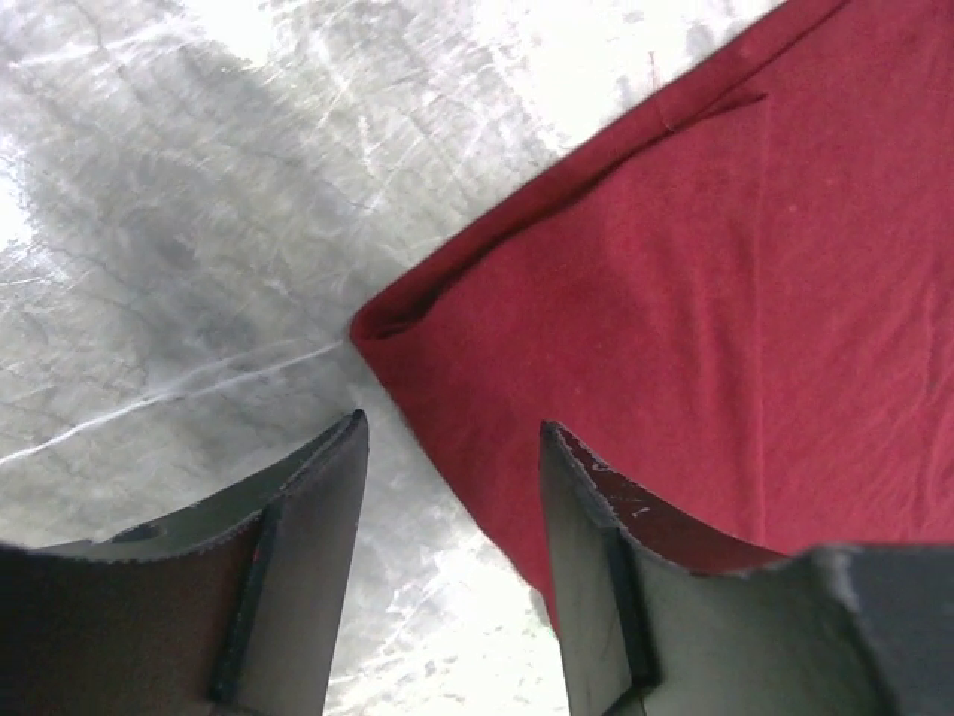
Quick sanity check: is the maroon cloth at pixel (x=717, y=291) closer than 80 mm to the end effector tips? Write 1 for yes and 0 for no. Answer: 0
